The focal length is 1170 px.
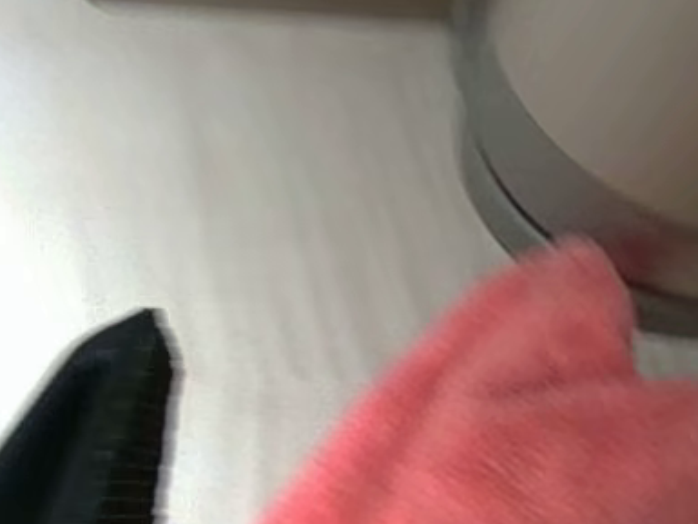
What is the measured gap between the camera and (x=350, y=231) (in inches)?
14.78

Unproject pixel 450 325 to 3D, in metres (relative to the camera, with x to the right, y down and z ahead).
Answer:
(0.029, 0.018, 0.331)

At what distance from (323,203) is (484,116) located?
2.31 inches

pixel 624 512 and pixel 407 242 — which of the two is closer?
pixel 624 512

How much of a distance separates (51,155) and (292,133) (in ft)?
0.254

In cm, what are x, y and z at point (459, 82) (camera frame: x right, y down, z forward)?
(4.0, -6.3, 42.2)

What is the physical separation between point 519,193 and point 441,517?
0.419 ft

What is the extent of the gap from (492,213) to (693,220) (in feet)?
0.251

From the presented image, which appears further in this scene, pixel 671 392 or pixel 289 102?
pixel 289 102

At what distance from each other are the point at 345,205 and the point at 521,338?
9.6 centimetres

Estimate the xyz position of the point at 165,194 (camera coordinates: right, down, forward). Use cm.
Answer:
(-5.7, -2.0, 37.5)

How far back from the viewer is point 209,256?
14.24 inches

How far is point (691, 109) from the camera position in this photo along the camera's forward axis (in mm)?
300

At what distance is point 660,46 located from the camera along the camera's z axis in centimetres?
29.7

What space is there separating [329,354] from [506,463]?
0.083 m

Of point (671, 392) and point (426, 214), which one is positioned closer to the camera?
point (671, 392)

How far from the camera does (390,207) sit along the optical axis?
1.257 feet

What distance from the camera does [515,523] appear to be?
0.266 metres

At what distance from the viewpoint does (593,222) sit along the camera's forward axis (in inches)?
13.53

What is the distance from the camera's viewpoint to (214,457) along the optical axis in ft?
1.041

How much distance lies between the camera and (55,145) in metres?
0.382
